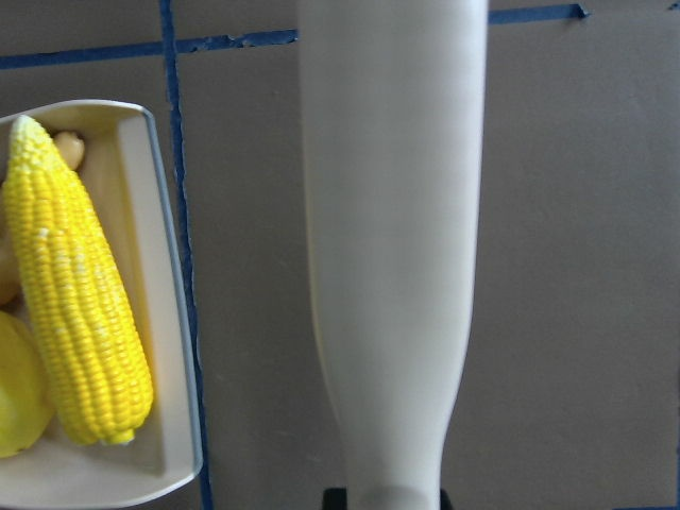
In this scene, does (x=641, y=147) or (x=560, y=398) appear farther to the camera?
(x=560, y=398)

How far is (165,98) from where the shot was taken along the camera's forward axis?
0.39 meters

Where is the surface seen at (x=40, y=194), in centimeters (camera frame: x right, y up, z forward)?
(-17.6, 3.4, 28.7)

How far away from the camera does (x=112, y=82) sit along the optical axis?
39.0 cm

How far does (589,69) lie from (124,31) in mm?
359

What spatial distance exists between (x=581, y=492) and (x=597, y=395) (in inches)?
3.32

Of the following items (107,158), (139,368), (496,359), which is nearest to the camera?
(139,368)

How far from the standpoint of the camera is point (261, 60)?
0.38 metres

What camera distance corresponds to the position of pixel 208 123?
1.280ft

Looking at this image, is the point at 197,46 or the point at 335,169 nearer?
the point at 335,169

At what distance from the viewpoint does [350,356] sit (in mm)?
111

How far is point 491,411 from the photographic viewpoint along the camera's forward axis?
40.4cm

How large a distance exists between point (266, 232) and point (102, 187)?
0.13 metres

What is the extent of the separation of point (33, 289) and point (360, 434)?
253 millimetres

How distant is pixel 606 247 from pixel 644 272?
3.7 cm

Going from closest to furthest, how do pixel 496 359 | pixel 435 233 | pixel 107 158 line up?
pixel 435 233 < pixel 107 158 < pixel 496 359

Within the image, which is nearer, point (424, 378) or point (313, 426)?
point (424, 378)

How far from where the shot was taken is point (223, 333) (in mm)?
410

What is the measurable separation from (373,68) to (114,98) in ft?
1.17

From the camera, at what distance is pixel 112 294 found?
0.31m

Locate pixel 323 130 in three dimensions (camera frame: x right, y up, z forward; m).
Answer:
(-0.004, 0.027, 0.109)

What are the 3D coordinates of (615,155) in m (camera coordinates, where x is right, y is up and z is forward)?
(0.210, 0.075, 0.375)

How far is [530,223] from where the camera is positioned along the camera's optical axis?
15.15 inches
